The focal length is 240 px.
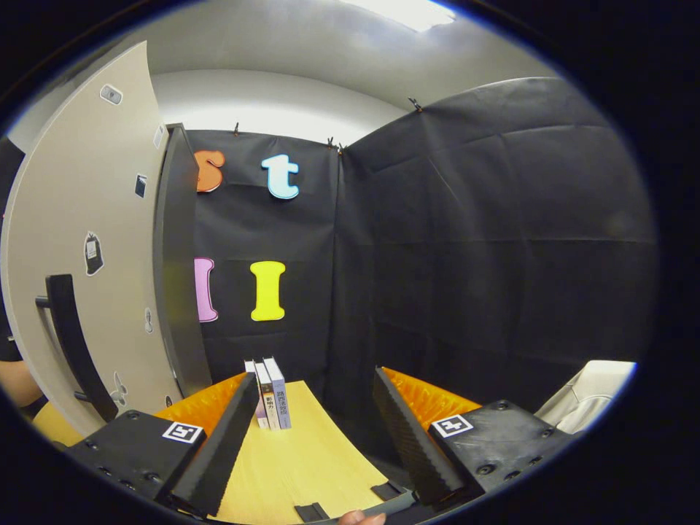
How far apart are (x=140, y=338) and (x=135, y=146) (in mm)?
335

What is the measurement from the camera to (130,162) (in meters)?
0.190

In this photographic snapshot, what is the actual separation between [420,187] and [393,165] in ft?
0.607

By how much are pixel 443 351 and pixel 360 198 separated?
2.581ft

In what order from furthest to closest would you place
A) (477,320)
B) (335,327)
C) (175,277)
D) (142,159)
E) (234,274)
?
(335,327) → (234,274) → (477,320) → (175,277) → (142,159)

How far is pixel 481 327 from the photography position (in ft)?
1.837

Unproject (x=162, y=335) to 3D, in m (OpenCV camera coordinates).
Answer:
(-0.344, 0.156, 0.315)

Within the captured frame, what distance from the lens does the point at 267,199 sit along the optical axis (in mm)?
982

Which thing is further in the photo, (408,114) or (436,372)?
(408,114)

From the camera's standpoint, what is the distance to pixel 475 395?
519mm

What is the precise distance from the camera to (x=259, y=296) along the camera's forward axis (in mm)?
968

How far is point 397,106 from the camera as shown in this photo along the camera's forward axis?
1.777 metres

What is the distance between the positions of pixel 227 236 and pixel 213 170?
0.346m

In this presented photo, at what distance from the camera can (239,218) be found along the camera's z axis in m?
0.912

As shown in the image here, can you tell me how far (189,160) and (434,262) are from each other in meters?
0.786

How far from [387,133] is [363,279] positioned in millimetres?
737

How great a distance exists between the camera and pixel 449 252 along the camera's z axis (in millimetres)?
667

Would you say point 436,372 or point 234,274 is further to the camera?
point 234,274

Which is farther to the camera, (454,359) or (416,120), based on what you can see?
(416,120)

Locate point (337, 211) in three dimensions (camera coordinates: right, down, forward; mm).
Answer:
(-60, -300, 1177)

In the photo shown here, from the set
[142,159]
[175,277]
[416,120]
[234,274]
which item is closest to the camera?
[142,159]

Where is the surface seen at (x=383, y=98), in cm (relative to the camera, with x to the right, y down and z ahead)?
(40.3, -173.7, 168.9)

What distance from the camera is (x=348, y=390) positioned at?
1.036 metres
